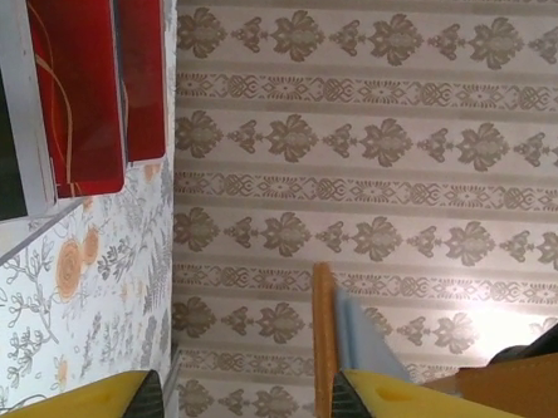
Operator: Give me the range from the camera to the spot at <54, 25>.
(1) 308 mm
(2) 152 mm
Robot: 2
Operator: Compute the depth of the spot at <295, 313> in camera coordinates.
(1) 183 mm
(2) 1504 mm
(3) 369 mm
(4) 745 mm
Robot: 4
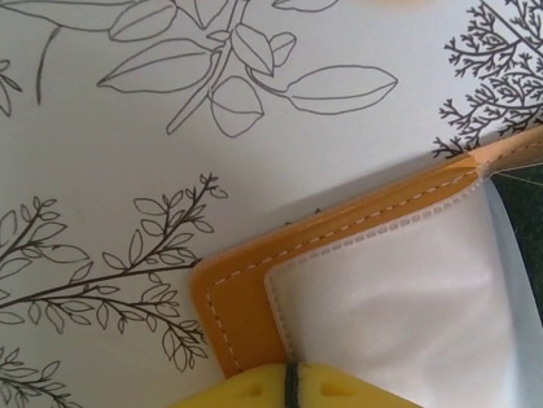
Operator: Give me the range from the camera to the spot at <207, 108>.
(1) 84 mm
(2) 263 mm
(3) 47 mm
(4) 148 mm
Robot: 1
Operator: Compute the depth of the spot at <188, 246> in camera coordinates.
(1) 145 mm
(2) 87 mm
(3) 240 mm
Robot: 2
